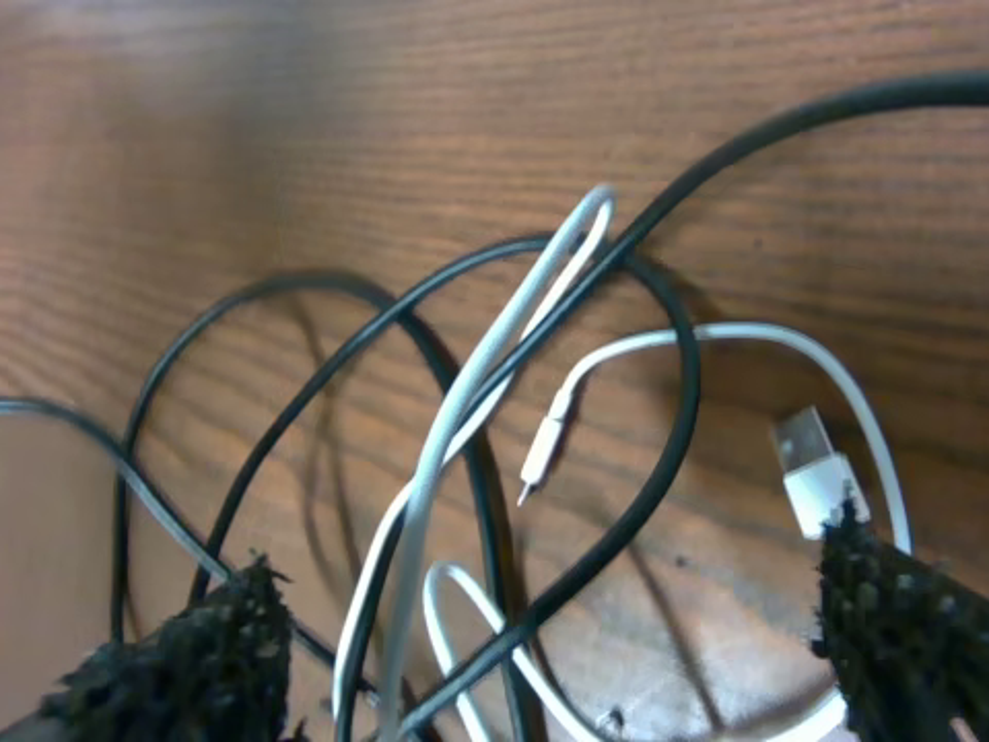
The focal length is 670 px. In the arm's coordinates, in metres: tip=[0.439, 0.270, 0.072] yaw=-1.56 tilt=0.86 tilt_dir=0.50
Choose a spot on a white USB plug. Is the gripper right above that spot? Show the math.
White USB plug: pixel (821, 485)
Going straight down, the gripper lands at: (684, 598)
Gap right in the image ≈ 0.034 m
Gap up in the image ≈ 0.024 m
Image right, in the arm's axes = (cos(yaw), sin(yaw)) = (cos(-1.56), sin(-1.56)) = (0.011, -1.000)
Image up, in the arm's axes = (-sin(yaw), cos(yaw)) = (1.000, 0.011)
Move = gap right × image right + gap up × image up = 0.034 × (0.011, -1.000) + 0.024 × (1.000, 0.011) = (0.024, -0.034) m
Target = tip + move = (0.439, 0.270) + (0.024, -0.034) = (0.463, 0.236) m
Distance to move = √(0.024² + (-0.034)²) = 0.042 m
Lined up (within 0.02 m)? 0.042 ≥ 0.02, so no
